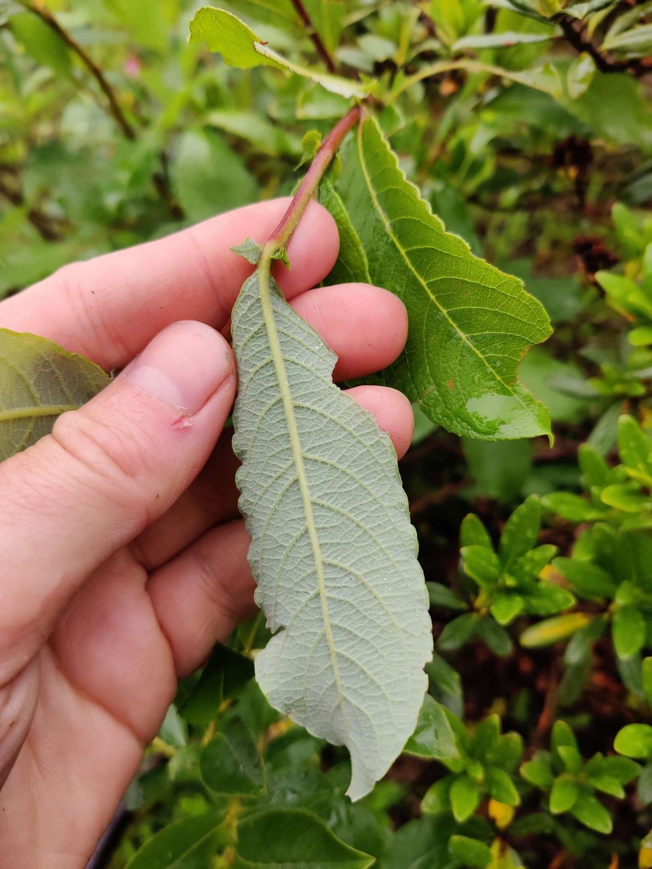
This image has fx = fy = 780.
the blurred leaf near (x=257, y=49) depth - 13.4 cm.
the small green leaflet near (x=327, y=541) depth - 13.4 cm.
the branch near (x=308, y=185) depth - 14.9 cm.
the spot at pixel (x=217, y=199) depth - 20.7 cm.
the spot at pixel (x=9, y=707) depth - 14.2 cm.
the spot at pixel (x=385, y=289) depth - 15.3 cm.
